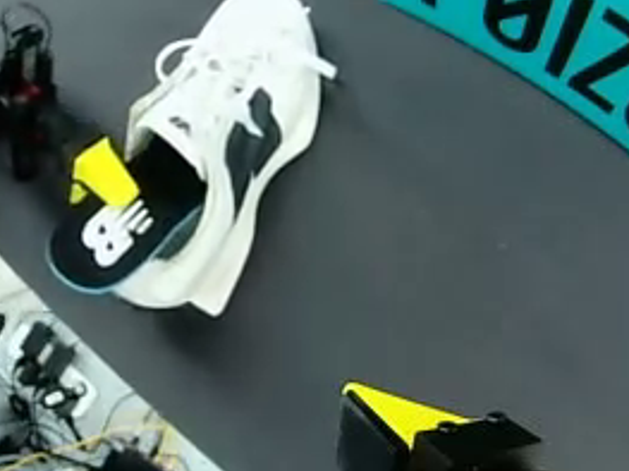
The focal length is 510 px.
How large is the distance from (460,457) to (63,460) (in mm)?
1176

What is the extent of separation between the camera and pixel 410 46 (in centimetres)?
42.2

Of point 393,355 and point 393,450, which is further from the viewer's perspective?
point 393,355

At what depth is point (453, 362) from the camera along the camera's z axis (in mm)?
363

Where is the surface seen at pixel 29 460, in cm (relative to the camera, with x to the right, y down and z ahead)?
(-61.6, 53.6, 94.9)

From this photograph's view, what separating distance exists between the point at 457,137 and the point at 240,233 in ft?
0.63

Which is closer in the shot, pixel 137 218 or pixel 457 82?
pixel 137 218

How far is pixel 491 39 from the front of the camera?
1.264ft

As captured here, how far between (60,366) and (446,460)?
3.819ft

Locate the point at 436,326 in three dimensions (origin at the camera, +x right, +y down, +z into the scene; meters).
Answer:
(0.094, 0.067, 0.370)

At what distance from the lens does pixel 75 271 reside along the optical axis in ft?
0.86

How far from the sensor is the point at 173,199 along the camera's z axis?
12.29 inches

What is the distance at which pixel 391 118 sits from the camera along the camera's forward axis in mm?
409

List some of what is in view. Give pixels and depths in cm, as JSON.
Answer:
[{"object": "shoe", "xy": [221, 111], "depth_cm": 33.3}, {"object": "insole", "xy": [108, 245], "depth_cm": 27.8}]

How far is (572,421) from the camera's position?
33.9 cm

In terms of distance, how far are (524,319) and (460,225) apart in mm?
88

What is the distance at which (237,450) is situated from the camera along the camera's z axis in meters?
0.37

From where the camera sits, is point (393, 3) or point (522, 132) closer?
point (522, 132)
